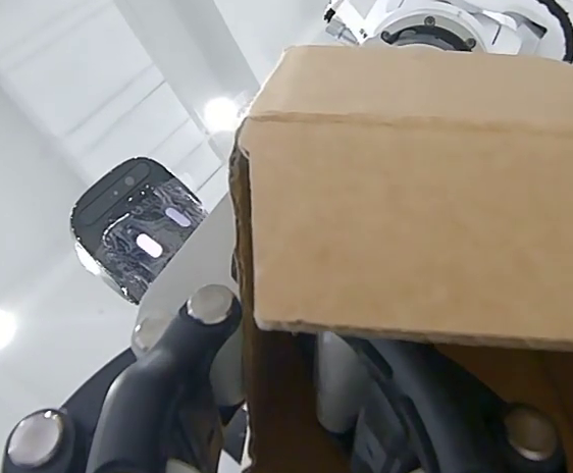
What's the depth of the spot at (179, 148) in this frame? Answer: It's 124.2 in away.
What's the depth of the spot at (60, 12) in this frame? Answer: It's 101.4 in away.
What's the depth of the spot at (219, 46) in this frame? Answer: It's 133.9 in away.
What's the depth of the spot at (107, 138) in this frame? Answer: It's 111.7 in away.
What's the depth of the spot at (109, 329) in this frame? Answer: It's 131.5 in away.
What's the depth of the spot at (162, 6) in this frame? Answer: It's 126.2 in away.
